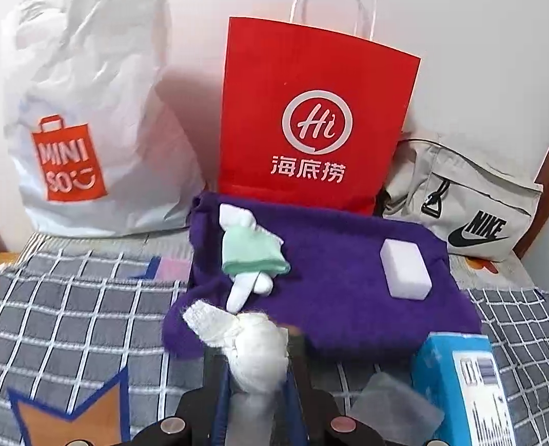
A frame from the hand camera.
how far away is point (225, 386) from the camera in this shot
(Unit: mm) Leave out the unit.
91
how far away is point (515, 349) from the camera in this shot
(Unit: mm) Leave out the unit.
336
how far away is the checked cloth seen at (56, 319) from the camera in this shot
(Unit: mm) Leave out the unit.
265
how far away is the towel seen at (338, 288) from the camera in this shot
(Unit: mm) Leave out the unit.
366
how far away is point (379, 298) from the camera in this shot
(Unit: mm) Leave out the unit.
363
